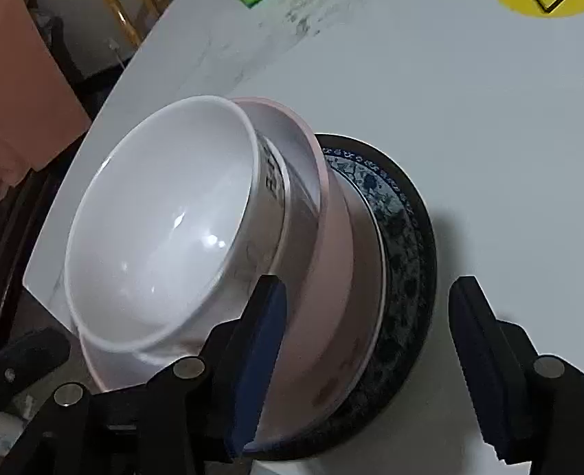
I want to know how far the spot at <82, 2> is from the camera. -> 171.7 cm.
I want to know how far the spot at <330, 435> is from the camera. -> 18.5 cm.
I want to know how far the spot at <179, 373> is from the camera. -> 8.2 cm.
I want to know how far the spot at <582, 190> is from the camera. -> 18.3 cm.
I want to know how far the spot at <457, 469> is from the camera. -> 17.0 cm.
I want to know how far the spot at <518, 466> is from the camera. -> 15.5 cm.
